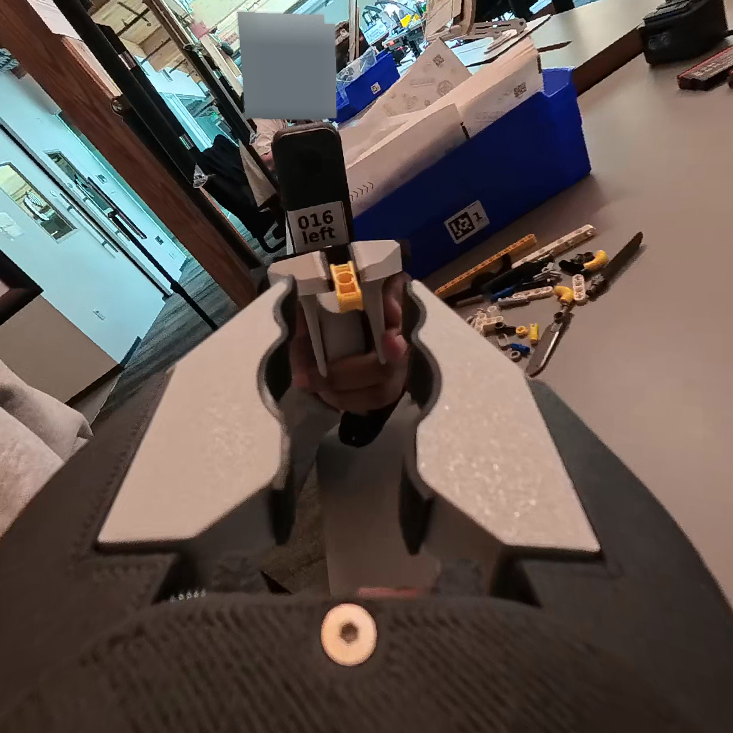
The z-distance from the camera to pixel (215, 74) is 127 centimeters.
Seen from the camera, pixel (551, 359) lies at a depth of 31 centimeters.
In camera coordinates, pixel (654, 713) has a depth of 5 centimeters.
From the viewpoint of this photo, pixel (241, 513) is 7 centimeters away.
Pixel (545, 85) is at a depth of 43 centimeters.
